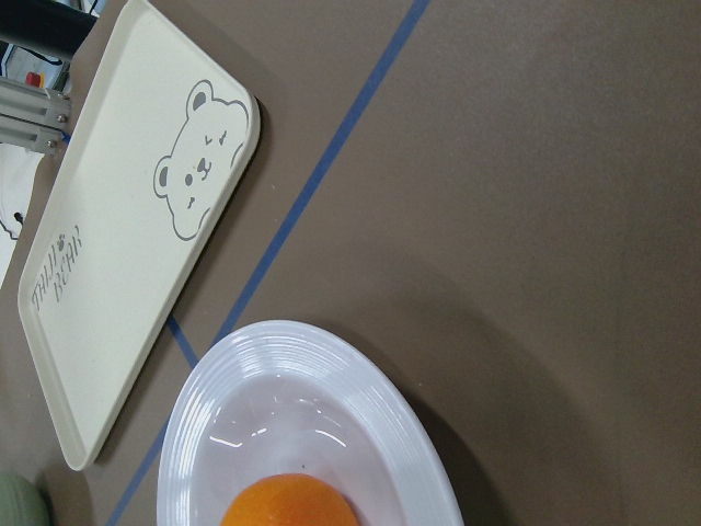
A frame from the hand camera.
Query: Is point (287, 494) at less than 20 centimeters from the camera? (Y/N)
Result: N
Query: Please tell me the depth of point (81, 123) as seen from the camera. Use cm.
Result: 52.6 centimeters
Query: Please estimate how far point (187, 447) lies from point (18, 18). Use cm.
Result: 59.1 centimeters
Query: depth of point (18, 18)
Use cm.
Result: 61.1 centimeters
